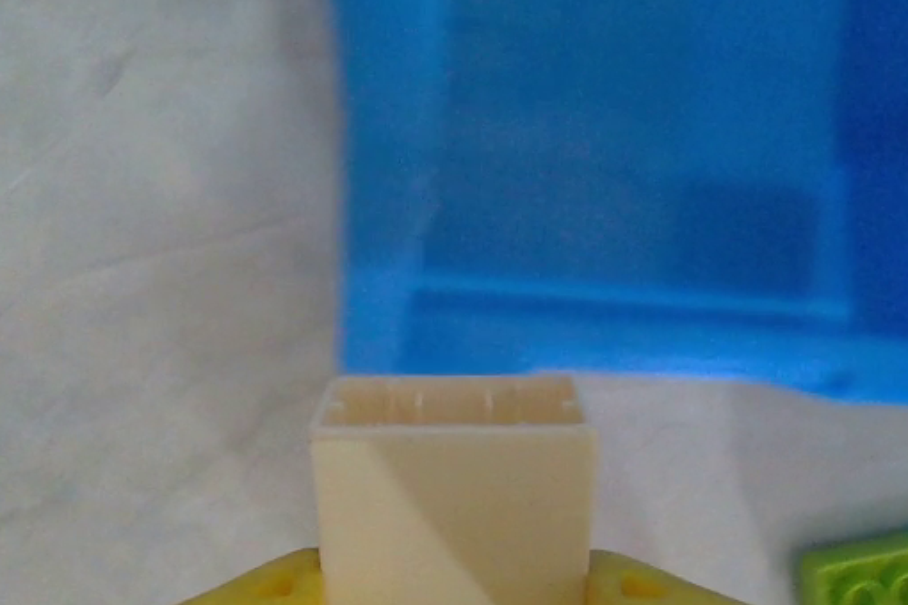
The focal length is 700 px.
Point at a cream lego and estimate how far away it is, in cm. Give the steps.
Position in the image: (451, 515)
Edge pixels: (319, 540), (590, 540)
Span in the image = 590 − 319 = 271 px
Real span ≈ 3.1 cm
Distance from the camera = focal length × real span / span in the image = 700 × 3.1 / 271 = 8.0 cm
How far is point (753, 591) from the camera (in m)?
0.22
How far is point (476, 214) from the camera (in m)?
0.19
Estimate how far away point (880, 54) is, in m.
0.19
